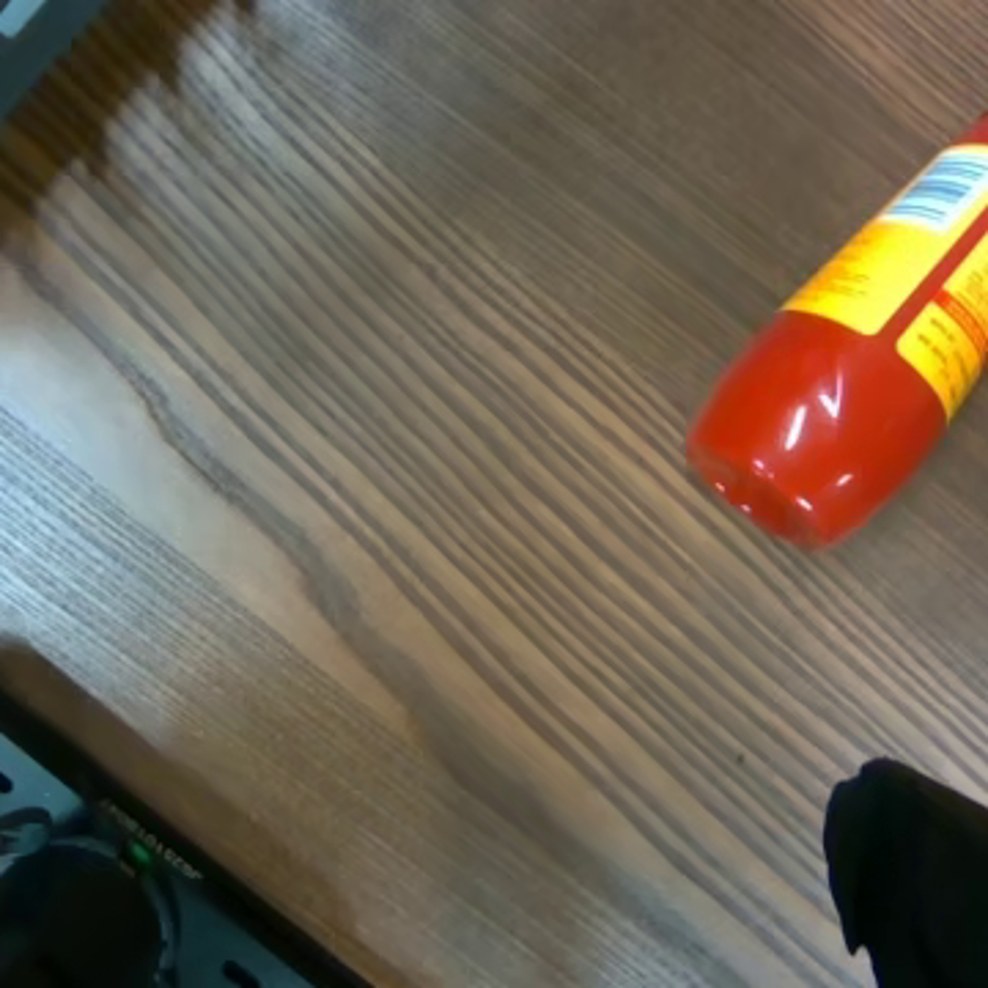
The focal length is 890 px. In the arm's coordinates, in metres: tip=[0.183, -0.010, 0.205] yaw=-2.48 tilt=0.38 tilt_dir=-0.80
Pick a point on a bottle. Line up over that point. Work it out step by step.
Bottle: pixel (846, 385)
Spot straight below the gripper: (448, 541)
Offset right in the image ≈ 0.112 m
Offset up in the image ≈ 0.053 m
Image right, in the arm's axes = (cos(yaw), sin(yaw)) = (cos(-2.48), sin(-2.48)) = (-0.789, -0.614)
Image up, in the arm's axes = (-sin(yaw), cos(yaw)) = (0.614, -0.789)
Move = offset right × image right + offset up × image up = 0.112 × (-0.789, -0.614) + 0.053 × (0.614, -0.789) = (-0.056, -0.111) m
New position = tip + move = (0.183, -0.010) + (-0.056, -0.111) = (0.127, -0.121) m
Length of the move = √((-0.056)² + (-0.111)²) = 0.124 m
Lined up before the move (within 0.02 m)? 0.124 ≥ 0.02, so no
